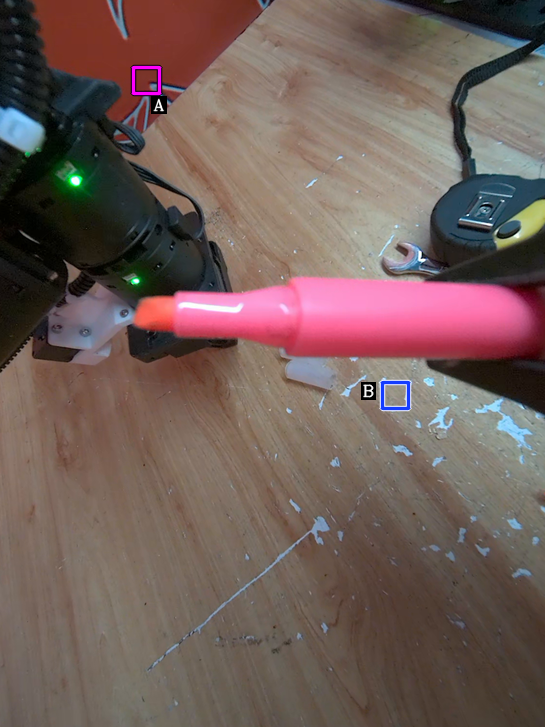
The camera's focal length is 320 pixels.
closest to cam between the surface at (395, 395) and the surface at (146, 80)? the surface at (395, 395)
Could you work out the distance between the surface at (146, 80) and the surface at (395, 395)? about 23.0 in
